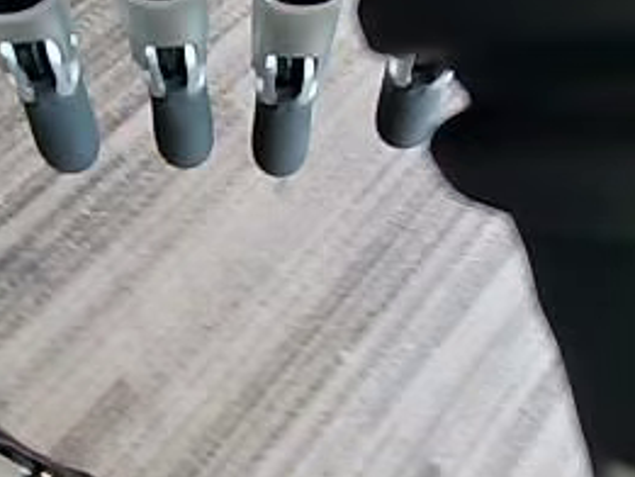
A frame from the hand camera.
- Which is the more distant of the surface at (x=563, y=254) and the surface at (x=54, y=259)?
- The surface at (x=54, y=259)
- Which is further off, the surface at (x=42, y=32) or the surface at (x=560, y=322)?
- The surface at (x=42, y=32)
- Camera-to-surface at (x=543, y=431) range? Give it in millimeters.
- ~611 millimetres
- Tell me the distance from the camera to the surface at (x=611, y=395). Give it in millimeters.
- ~70 millimetres
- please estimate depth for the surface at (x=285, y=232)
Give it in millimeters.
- ~581 millimetres
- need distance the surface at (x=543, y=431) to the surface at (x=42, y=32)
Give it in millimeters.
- ~565 millimetres
